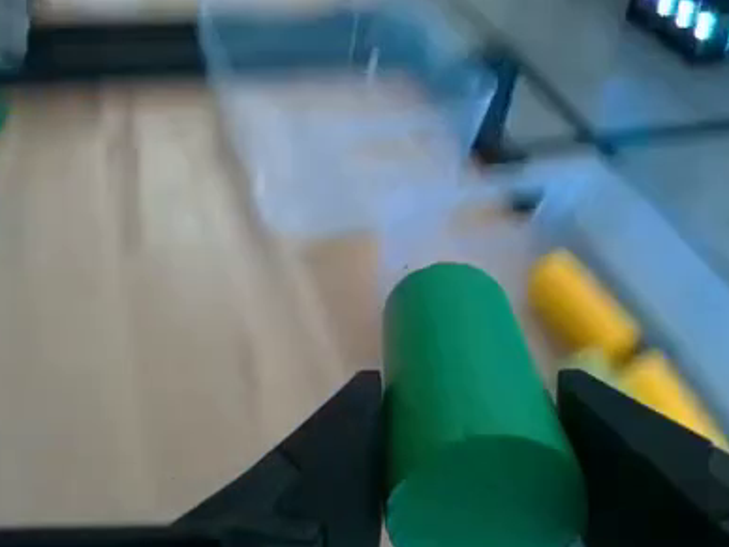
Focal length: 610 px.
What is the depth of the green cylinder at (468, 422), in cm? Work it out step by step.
True size ~ 2.4 cm
Edges: (389, 422), (558, 422)
Apparent size = 558 - 389 = 169 px
Distance from the camera = focal length * true size / apparent size = 610 * 2.4 / 169 = 8.7 cm
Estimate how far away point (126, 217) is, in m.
0.348
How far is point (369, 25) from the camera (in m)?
0.498
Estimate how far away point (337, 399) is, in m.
0.092
